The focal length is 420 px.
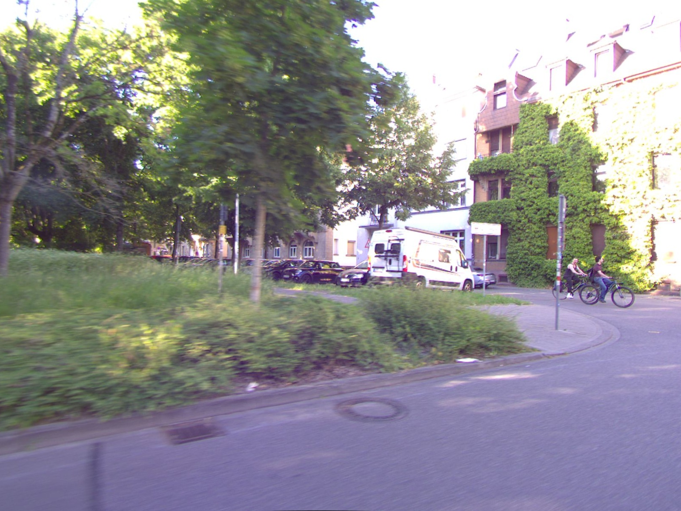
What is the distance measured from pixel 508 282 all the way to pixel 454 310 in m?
23.8

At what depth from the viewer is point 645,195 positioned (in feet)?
75.0

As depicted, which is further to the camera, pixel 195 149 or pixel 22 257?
pixel 22 257

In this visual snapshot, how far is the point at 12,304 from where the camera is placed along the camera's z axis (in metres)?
7.90

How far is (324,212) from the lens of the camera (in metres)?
25.1

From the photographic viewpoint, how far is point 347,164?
5.99m

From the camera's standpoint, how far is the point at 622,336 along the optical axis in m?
8.90

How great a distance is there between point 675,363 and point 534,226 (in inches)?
874

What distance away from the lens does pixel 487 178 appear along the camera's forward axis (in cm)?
3050

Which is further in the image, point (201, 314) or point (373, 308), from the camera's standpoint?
point (373, 308)

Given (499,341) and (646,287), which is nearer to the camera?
(499,341)

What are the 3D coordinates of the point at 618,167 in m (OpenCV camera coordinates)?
(15.27, -4.66, 23.86)

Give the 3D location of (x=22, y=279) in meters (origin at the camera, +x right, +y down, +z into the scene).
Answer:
(-6.76, 0.50, 8.62)

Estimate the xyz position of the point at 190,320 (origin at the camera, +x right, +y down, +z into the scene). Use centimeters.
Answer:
(-179, 73, 489)

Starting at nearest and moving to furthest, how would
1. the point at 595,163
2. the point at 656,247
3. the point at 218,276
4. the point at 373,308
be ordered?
the point at 373,308 < the point at 218,276 < the point at 656,247 < the point at 595,163

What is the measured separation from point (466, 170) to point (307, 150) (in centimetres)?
2679

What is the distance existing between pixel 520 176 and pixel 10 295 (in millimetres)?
27380

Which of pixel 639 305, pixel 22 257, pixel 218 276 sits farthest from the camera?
pixel 639 305

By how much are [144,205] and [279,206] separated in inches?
1447

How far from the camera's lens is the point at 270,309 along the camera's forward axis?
5259 mm

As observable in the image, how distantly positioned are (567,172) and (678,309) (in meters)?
13.8

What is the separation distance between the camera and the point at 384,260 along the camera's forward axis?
16.7 meters

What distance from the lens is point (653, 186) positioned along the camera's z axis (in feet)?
77.5
